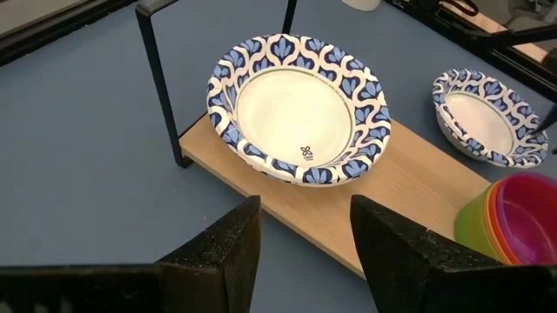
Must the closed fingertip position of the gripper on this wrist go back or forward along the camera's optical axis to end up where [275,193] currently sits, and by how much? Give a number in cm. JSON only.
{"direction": "forward", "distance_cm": 17.3}

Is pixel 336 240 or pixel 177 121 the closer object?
pixel 336 240

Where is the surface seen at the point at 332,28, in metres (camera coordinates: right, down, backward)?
(0.096, -0.240, -0.515)

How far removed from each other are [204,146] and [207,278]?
251 mm

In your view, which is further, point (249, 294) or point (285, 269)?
point (285, 269)

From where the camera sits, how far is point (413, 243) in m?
0.07

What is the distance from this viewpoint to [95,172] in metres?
0.28

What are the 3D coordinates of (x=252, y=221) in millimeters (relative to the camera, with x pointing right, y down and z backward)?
(-8, 19, -85)

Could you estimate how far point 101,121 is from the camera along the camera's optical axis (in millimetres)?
314

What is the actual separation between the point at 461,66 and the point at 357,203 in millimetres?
610

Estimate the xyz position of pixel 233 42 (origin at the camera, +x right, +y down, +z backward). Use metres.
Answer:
(-0.072, -0.179, -0.431)

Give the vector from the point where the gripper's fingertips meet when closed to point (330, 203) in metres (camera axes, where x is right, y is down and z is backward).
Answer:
(0.041, 0.028, -0.182)

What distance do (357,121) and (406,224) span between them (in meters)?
0.25

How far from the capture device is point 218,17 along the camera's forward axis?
1.483ft

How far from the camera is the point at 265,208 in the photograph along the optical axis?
27.6cm

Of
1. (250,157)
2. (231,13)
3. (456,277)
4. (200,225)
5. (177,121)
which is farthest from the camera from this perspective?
(231,13)

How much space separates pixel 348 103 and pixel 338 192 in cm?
10.7

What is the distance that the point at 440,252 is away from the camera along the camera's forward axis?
6.3 centimetres

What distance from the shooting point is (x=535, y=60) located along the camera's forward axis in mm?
606

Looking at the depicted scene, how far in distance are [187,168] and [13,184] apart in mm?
156

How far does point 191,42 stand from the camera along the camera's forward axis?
1.341 ft

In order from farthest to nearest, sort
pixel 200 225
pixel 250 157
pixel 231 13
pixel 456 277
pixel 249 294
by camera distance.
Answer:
pixel 231 13 → pixel 200 225 → pixel 250 157 → pixel 249 294 → pixel 456 277

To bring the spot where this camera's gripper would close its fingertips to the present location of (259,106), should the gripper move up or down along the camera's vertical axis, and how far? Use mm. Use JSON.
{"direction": "up", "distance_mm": 78}

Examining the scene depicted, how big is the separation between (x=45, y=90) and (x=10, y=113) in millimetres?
41

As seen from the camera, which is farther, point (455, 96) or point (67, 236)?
point (455, 96)

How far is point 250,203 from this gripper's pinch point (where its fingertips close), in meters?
0.03

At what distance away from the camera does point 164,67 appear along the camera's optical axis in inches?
14.67
